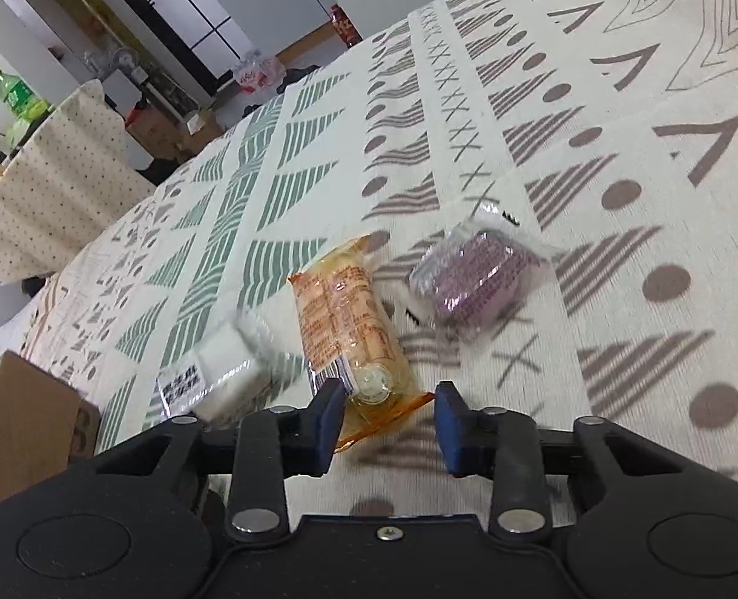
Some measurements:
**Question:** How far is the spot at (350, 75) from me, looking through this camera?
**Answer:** 40.4 centimetres or so.

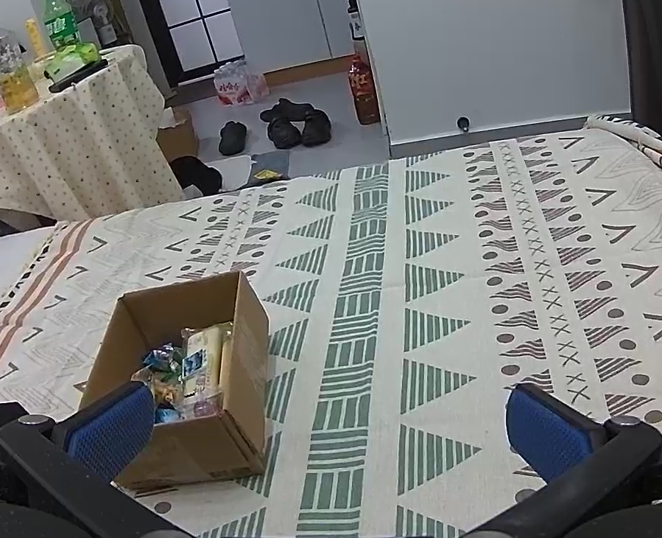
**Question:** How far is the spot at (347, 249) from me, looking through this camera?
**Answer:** 73.7 centimetres or so.

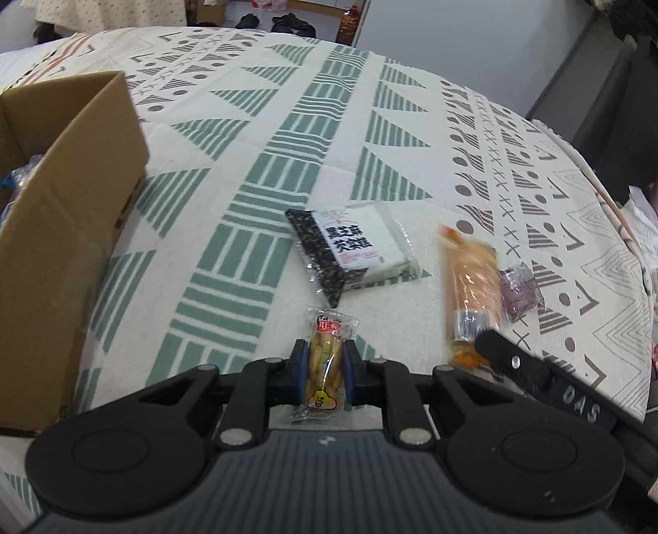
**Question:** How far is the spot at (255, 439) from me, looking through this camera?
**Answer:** 5.8 centimetres or so.

